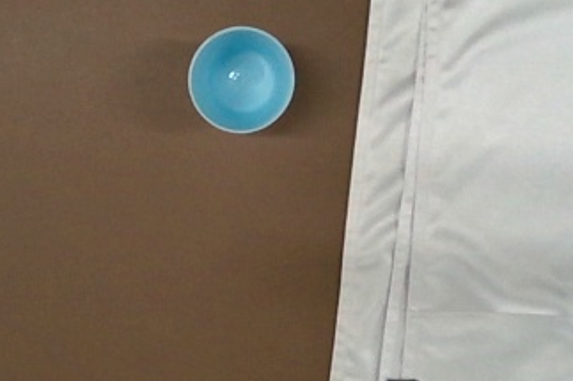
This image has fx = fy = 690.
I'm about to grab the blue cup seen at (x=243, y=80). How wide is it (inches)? Just about 3.2 inches.
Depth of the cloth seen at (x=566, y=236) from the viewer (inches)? About 22.7 inches from the camera.
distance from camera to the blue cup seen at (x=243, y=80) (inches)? The depth is 22.5 inches.
